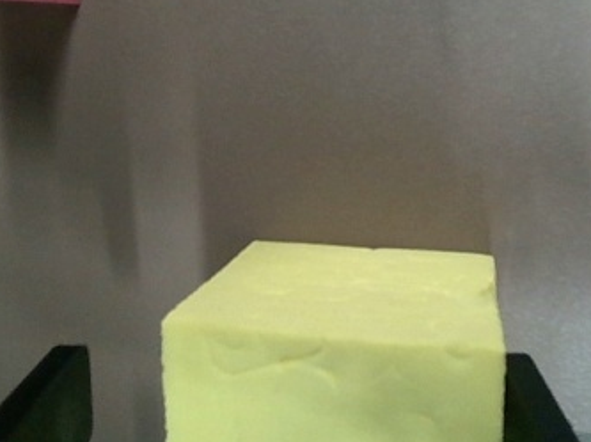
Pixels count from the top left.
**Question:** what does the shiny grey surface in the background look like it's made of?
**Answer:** brushed metal, by the look of it

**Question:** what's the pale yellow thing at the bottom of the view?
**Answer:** a foam block

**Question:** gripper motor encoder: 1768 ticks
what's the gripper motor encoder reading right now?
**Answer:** 1768 ticks

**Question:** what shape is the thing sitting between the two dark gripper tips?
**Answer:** roughly a cube

